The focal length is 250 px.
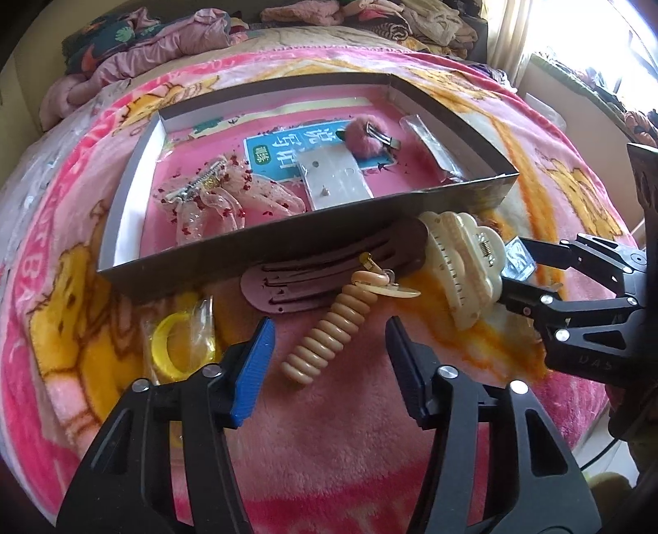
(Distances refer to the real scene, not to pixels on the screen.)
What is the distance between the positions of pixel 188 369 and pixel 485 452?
0.173 meters

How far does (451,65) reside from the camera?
470 mm

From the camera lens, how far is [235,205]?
135 mm

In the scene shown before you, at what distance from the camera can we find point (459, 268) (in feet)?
0.402

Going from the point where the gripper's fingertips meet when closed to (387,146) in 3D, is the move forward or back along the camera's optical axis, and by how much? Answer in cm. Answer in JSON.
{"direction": "forward", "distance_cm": 8.3}

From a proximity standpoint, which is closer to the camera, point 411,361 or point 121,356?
point 411,361

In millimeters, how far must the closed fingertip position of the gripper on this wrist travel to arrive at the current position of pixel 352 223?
57

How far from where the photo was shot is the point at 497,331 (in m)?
0.134

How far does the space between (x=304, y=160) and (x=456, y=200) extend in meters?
0.112

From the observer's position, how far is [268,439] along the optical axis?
99 millimetres

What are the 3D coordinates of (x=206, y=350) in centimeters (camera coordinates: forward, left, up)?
(10.7, 5.9, -4.2)

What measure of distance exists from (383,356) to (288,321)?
0.053 meters

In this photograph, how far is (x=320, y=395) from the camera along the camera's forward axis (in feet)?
0.369

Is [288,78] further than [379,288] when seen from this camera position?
Yes

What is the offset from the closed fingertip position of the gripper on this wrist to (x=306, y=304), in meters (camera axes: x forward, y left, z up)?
(0.000, 0.011, 0.013)

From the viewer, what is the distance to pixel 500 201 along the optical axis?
181 mm

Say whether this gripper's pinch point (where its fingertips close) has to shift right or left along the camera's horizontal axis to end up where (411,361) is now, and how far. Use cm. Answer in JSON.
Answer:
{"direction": "right", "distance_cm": 3.0}

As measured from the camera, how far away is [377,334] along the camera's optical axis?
0.128m

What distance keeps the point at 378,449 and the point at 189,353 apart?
0.343 feet

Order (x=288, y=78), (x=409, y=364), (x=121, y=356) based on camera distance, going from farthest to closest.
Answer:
(x=288, y=78) > (x=121, y=356) > (x=409, y=364)

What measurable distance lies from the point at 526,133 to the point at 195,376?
0.517 meters

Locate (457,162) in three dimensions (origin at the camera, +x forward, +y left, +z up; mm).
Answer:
(212, -127, 98)

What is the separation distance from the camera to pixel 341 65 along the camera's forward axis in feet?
1.296

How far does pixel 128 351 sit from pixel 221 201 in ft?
0.354

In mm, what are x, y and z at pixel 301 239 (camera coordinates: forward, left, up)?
(129, 14, 12)

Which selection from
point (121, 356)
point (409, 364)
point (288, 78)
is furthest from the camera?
point (288, 78)

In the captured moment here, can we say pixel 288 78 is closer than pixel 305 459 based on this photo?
No
